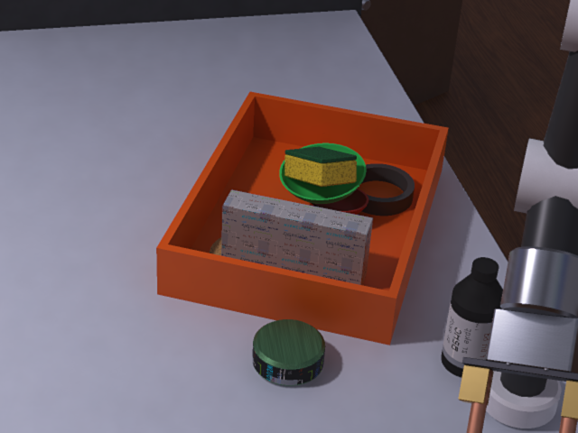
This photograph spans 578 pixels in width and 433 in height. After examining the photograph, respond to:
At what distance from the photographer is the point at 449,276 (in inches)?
60.74

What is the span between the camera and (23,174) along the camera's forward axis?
1680mm

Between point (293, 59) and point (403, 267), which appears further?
point (293, 59)

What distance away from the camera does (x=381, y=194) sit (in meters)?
1.681

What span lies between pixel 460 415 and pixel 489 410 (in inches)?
1.34

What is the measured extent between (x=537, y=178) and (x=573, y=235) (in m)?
0.060

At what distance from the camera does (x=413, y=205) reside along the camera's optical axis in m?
1.663

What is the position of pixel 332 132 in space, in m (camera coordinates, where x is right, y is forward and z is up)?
(0.065, 1.742, 0.125)

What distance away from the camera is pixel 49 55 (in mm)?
1961

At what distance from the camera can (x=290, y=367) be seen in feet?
4.408

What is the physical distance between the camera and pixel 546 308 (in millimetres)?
1004

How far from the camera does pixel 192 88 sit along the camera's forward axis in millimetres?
1897

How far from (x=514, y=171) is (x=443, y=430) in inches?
64.32

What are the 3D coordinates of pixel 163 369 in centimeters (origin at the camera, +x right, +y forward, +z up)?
(-14.7, 137.6, -17.9)

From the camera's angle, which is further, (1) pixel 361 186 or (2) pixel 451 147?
(2) pixel 451 147

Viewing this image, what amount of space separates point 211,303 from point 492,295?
356 mm

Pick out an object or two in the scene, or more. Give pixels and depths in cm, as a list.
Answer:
- can [288, 352]: 136.0 cm
